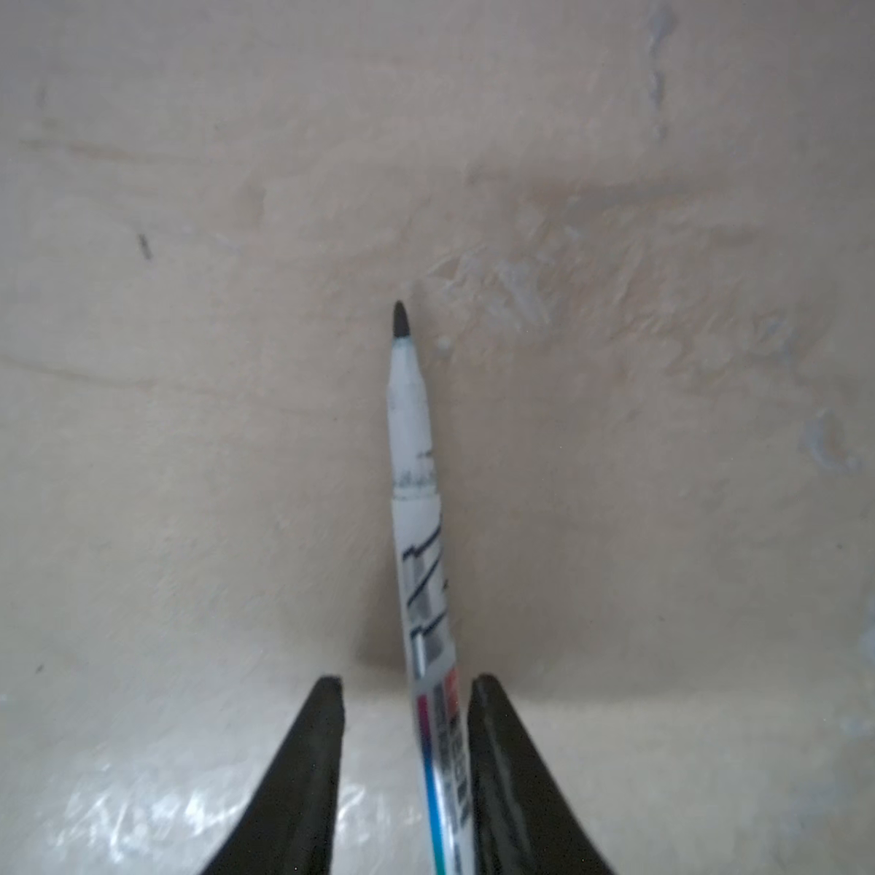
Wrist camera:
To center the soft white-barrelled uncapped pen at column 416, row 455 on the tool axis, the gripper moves 0.1 cm right and 3.9 cm up.
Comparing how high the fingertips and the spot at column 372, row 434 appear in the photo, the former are lower.
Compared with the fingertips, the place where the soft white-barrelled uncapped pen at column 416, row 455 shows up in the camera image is higher.
